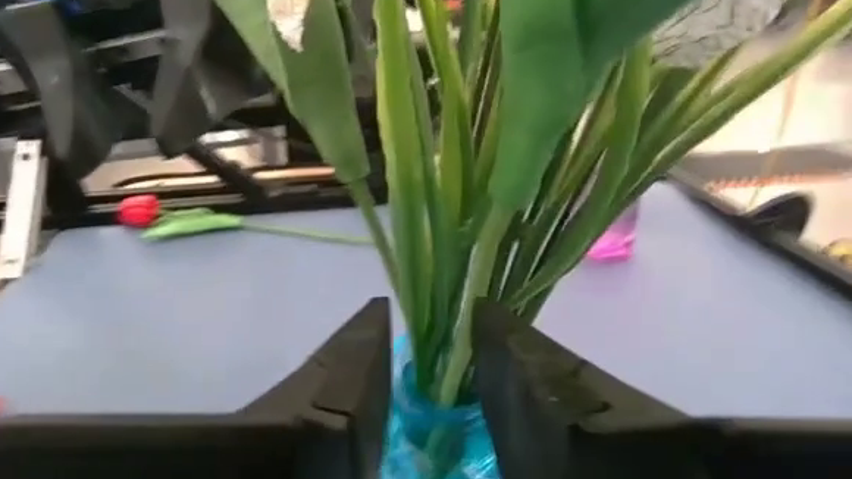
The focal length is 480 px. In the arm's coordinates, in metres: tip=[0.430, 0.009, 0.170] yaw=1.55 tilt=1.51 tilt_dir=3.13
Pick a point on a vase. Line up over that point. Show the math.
Vase: pixel (426, 413)
Spot straight below the gripper: below the image
Offset right in the image ≈ -0.002 m
Offset up in the image ≈ 0.010 m
Image right, in the arm's axes = (cos(yaw), sin(yaw)) = (cos(1.55), sin(1.55)) = (0.021, 1.000)
Image up, in the arm's axes = (-sin(yaw), cos(yaw)) = (-1.000, 0.021)
Move = offset right × image right + offset up × image up = -0.002 × (0.021, 1.000) + 0.010 × (-1.000, 0.021) = (-0.010, -0.002) m
Target = tip + move = (0.430, 0.009) + (-0.010, -0.002) = (0.420, 0.007) m
Distance to move = √((-0.010)² + (-0.002)²) = 0.010 m
Lined up before moving (within 0.02 m)? 0.010 < 0.02, so yes
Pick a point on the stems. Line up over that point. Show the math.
Stems: pixel (404, 191)
Spot straight below the gripper: below the image
Offset right in the image ≈ -0.006 m
Offset up in the image ≈ 0.007 m
Image right, in the arm's axes = (cos(yaw), sin(yaw)) = (cos(1.55), sin(1.55)) = (0.021, 1.000)
Image up, in the arm's axes = (-sin(yaw), cos(yaw)) = (-1.000, 0.021)
Move = offset right × image right + offset up × image up = -0.006 × (0.021, 1.000) + 0.007 × (-1.000, 0.021) = (-0.007, -0.006) m
Target = tip + move = (0.430, 0.009) + (-0.007, -0.006) = (0.423, 0.003) m
Distance to move = √((-0.007)² + (-0.006)²) = 0.009 m
Lined up before moving (within 0.02 m)? 0.009 < 0.02, so yes
